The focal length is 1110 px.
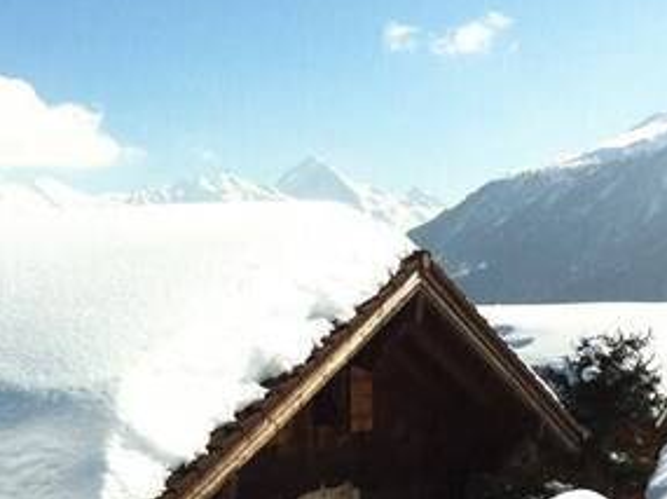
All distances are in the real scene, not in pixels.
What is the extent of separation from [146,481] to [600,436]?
932 centimetres

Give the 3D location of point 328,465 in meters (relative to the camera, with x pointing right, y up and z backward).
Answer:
(-0.04, -1.99, -10.17)

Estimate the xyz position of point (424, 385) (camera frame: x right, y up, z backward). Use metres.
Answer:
(0.97, -1.46, -11.86)

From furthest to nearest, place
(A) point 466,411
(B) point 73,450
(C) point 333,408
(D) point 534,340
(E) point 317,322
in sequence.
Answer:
(D) point 534,340, (A) point 466,411, (C) point 333,408, (E) point 317,322, (B) point 73,450

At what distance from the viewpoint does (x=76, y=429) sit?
6630 millimetres

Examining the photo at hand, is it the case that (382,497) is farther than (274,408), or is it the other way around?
(382,497)

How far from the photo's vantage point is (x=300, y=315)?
338 inches

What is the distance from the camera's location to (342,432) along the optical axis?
10402mm

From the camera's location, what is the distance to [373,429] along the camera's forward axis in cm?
1095

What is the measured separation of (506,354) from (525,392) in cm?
69

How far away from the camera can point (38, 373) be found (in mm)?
7302

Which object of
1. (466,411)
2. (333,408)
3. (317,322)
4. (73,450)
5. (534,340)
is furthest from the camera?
(534,340)

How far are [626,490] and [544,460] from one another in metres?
1.22

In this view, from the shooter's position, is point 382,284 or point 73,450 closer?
point 73,450

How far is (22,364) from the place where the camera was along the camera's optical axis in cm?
749

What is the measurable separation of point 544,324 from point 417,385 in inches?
507

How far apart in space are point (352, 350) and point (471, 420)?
175 inches

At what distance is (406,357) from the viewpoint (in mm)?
11461

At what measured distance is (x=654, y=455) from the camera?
1431cm

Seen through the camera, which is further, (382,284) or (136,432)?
(382,284)

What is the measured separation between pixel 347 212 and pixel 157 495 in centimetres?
497

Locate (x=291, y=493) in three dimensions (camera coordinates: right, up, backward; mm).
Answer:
(-366, -2110, -9519)

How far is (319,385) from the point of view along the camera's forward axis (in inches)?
325
